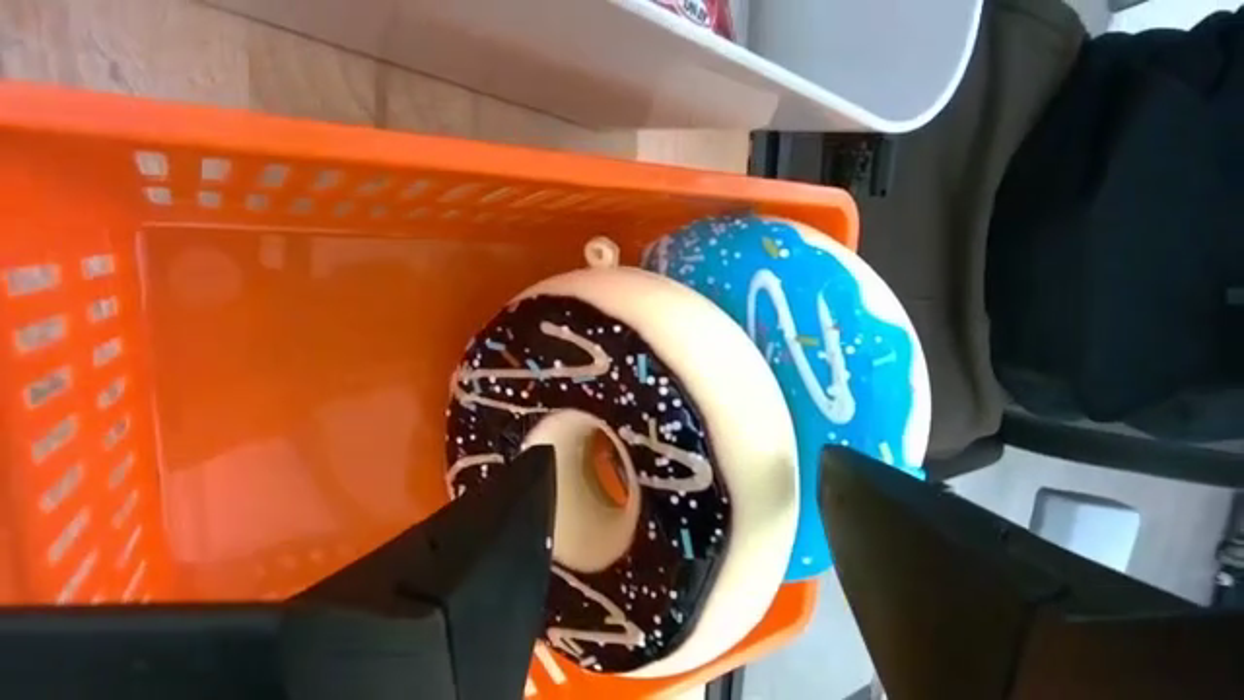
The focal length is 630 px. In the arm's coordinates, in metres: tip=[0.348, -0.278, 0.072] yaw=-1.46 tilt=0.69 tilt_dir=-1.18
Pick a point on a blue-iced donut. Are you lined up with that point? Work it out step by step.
Blue-iced donut: pixel (836, 350)
Where the gripper would land if lowered vertically: (685, 466)
Offset right in the picture ≈ 0.026 m
Offset up in the picture ≈ 0.019 m
Picture right, in the arm's axes = (cos(yaw), sin(yaw)) = (cos(-1.46), sin(-1.46)) = (0.111, -0.994)
Picture up, in the arm's axes = (-sin(yaw), cos(yaw)) = (0.994, 0.111)
Move = offset right × picture right + offset up × picture up = 0.026 × (0.111, -0.994) + 0.019 × (0.994, 0.111) = (0.022, -0.024) m
Goal = tip + move = (0.348, -0.278) + (0.022, -0.024) = (0.370, -0.302) m
Distance to move = √(0.022² + (-0.024)²) = 0.033 m
Lined up (within 0.02 m)? 0.033 ≥ 0.02, so no
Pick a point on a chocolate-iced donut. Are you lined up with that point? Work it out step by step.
Chocolate-iced donut: pixel (661, 407)
Where the gripper would land if lowered vertically: (685, 466)
Offset right in the picture ≈ -0.006 m
Offset up in the picture ≈ 0.012 m
Picture right, in the arm's axes = (cos(yaw), sin(yaw)) = (cos(-1.46), sin(-1.46)) = (0.111, -0.994)
Picture up, in the arm's axes = (-sin(yaw), cos(yaw)) = (0.994, 0.111)
Move = offset right × picture right + offset up × picture up = -0.006 × (0.111, -0.994) + 0.012 × (0.994, 0.111) = (0.011, 0.007) m
Goal = tip + move = (0.348, -0.278) + (0.011, 0.007) = (0.359, -0.271) m
Distance to move = √(0.011² + 0.007²) = 0.013 m
Lined up (within 0.02 m)? 0.013 < 0.02, so yes
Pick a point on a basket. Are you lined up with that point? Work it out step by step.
Basket: pixel (292, 333)
Where the gripper would land if lowered vertically: (685, 466)
Offset right in the picture ≈ -0.047 m
Offset up in the picture ≈ 0.020 m
Picture right, in the arm's axes = (cos(yaw), sin(yaw)) = (cos(-1.46), sin(-1.46)) = (0.111, -0.994)
Picture up, in the arm's axes = (-sin(yaw), cos(yaw)) = (0.994, 0.111)
Move = offset right × picture right + offset up × picture up = -0.047 × (0.111, -0.994) + 0.020 × (0.994, 0.111) = (0.015, 0.049) m
Goal = tip + move = (0.348, -0.278) + (0.015, 0.049) = (0.363, -0.229) m
Distance to move = √(0.015² + 0.049²) = 0.051 m
Lined up (within 0.02 m)? 0.051 ≥ 0.02, so no
